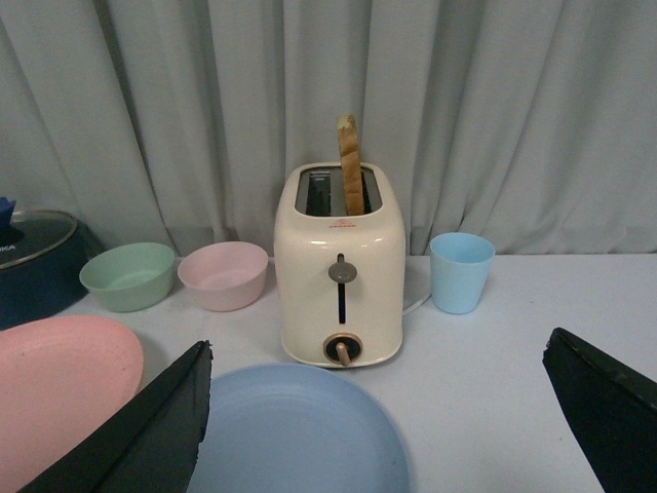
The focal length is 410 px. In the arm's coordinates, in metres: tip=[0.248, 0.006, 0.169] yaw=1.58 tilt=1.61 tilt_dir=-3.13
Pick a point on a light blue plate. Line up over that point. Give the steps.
Light blue plate: at (293, 428)
Where the gripper would land: below the image
Offset right in the image ≈ -0.048 m
Offset up in the image ≈ 0.177 m
Image right, in the arm's axes = (cos(yaw), sin(yaw)) = (cos(1.58), sin(1.58)) = (-0.009, 1.000)
Image up, in the arm's axes = (-sin(yaw), cos(yaw)) = (-1.000, -0.009)
Move = offset right × image right + offset up × image up = -0.048 × (-0.009, 1.000) + 0.177 × (-1.000, -0.009) = (-0.177, -0.050) m
Target = tip + move = (0.248, 0.006) + (-0.177, -0.050) = (0.071, -0.044) m
Length of the move = √((-0.177)² + (-0.050)²) = 0.184 m
Lined up before moving (within 0.02 m)? 0.184 ≥ 0.02, so no
